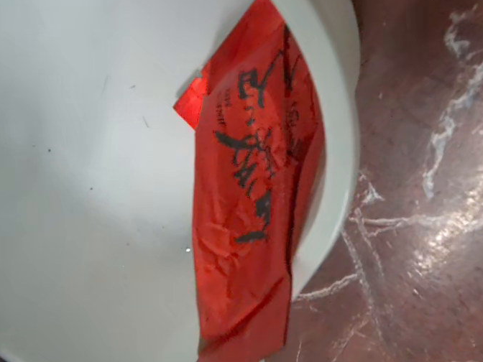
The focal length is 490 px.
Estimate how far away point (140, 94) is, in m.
0.184
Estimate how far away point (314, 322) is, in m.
0.208
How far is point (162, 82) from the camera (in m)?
0.178
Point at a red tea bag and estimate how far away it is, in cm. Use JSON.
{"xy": [259, 172], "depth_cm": 12.1}
